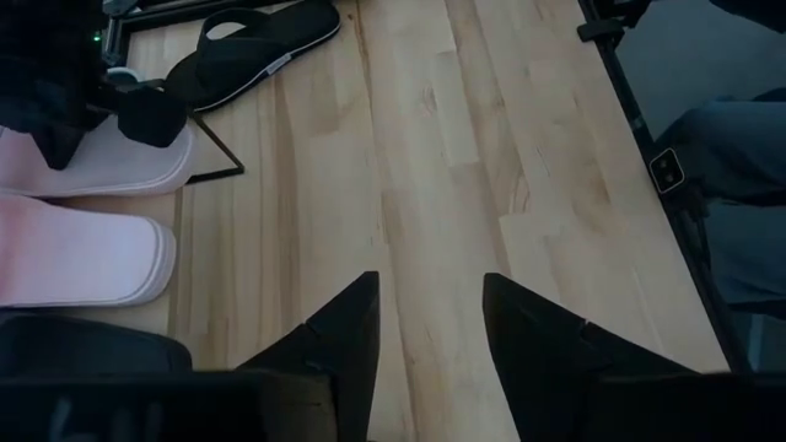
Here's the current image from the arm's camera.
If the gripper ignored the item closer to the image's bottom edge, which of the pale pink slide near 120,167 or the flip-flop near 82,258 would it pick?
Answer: the pale pink slide
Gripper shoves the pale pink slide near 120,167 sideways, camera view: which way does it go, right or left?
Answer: left
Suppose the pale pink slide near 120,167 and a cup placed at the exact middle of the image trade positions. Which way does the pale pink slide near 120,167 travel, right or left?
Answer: right
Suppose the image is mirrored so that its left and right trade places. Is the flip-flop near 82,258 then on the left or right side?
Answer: right
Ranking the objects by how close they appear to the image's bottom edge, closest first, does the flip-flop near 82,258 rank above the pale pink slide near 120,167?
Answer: yes
